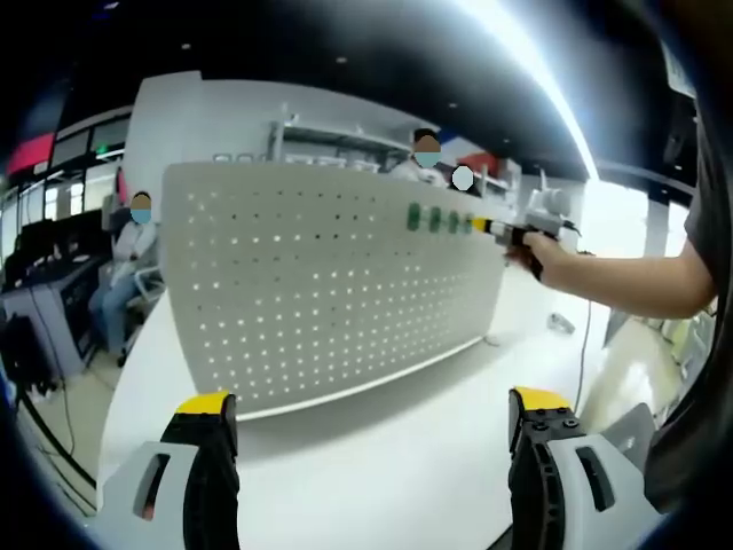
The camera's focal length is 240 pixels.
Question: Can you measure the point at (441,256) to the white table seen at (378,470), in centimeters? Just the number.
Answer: 37.0

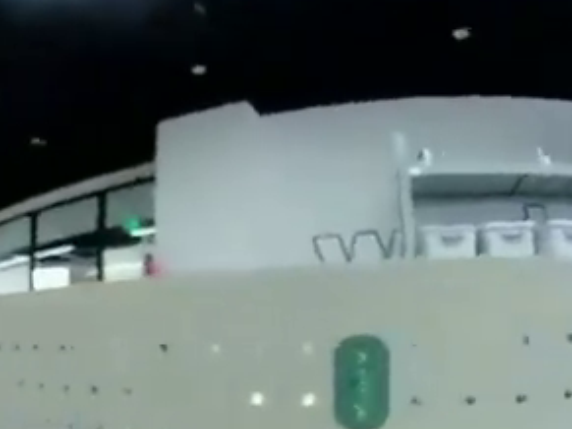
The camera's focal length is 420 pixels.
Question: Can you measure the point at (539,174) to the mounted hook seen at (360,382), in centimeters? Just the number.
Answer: 230.9

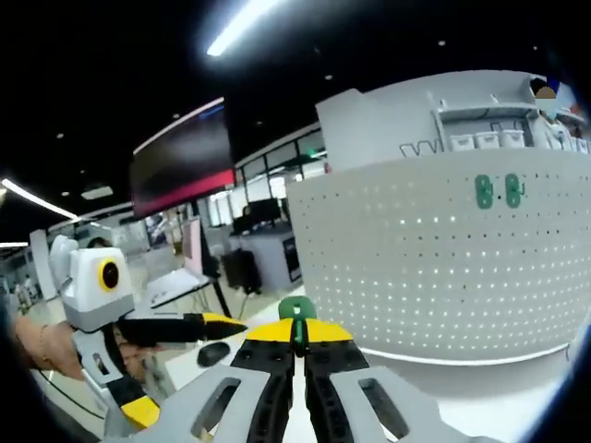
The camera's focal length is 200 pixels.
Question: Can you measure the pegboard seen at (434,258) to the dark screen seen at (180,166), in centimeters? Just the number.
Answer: 78.8

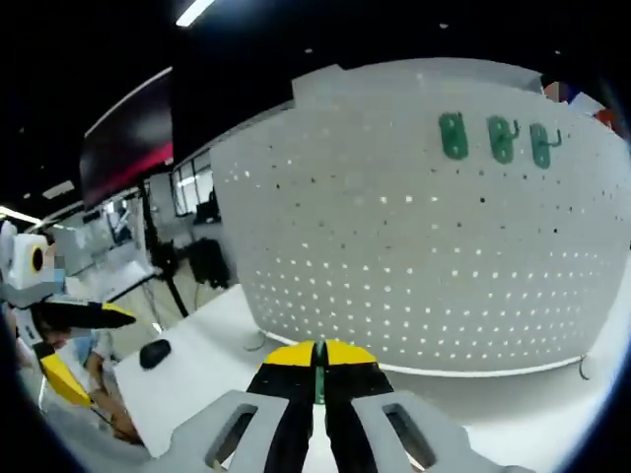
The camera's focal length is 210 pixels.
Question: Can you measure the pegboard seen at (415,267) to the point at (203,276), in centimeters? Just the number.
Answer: 271.3

